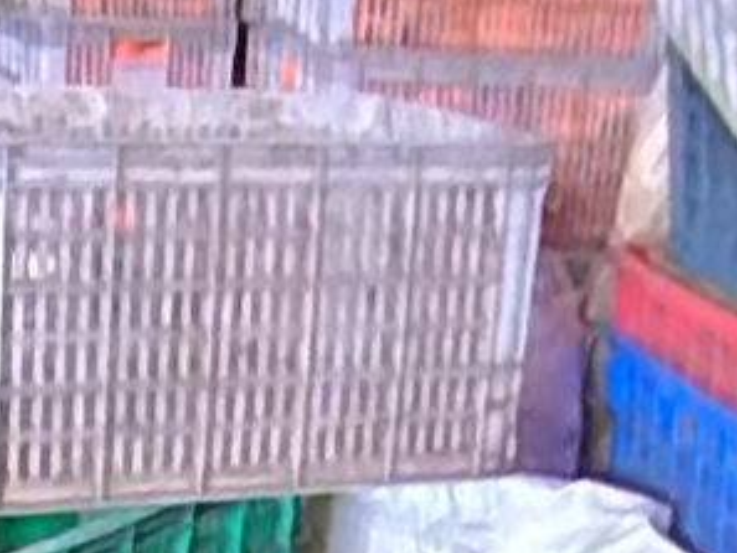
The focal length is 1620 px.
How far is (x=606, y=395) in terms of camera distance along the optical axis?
1.799m

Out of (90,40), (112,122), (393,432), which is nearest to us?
(393,432)

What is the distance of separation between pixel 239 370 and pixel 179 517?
123mm

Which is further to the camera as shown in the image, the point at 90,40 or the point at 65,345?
the point at 90,40

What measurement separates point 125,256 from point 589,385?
74.0cm

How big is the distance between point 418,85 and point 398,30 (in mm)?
77

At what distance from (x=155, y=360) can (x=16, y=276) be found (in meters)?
0.125

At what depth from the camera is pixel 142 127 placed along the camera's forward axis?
1.444 metres

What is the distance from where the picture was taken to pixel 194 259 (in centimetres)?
118.7

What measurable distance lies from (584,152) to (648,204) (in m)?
0.411

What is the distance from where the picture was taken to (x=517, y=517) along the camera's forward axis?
1546mm

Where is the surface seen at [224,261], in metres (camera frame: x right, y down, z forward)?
(-0.107, -0.011, 1.199)

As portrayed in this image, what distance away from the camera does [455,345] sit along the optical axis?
4.253 ft

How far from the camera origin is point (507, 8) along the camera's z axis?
6.982ft

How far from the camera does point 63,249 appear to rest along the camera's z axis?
115.1cm

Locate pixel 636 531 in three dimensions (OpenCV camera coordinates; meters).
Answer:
(0.243, 0.233, 1.509)

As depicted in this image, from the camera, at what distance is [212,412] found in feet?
4.048

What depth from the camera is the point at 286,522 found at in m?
1.381

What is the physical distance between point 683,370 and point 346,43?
743mm

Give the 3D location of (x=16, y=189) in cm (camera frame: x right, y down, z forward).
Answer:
(-24.7, -6.1, 112.1)

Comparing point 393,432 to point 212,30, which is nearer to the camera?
point 393,432

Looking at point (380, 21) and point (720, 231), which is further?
point (380, 21)

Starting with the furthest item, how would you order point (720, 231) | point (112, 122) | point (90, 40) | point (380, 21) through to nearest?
point (90, 40) → point (380, 21) → point (720, 231) → point (112, 122)
